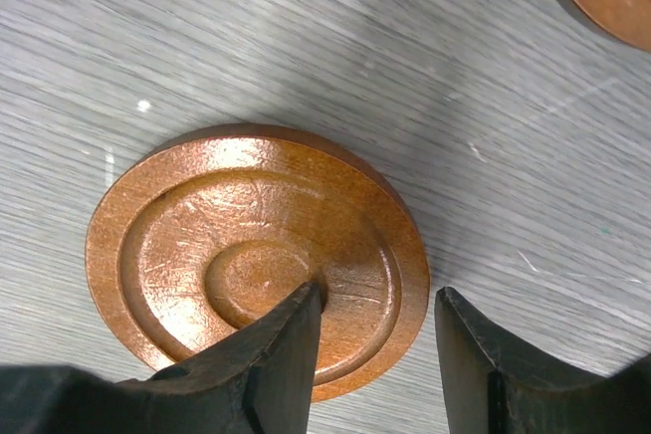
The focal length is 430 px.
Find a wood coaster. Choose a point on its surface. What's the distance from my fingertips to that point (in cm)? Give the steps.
Where the fingertips would meet: pixel (377, 294), depth ≈ 14.9 cm
Wood coaster: pixel (252, 211), depth ≈ 12.7 cm
Forward = object depth - fingertip depth = 12.7 - 14.9 = -2.2 cm
Right of the fingertips ≈ -3.7 cm
Down from the fingertips ≈ -2.7 cm
Total distance = √(forward² + right² + down²) = √((-2.2)² + (-3.7)² + (-2.7)²) = 5.1 cm
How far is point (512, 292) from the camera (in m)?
0.159
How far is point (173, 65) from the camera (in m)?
0.112
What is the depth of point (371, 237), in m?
0.133
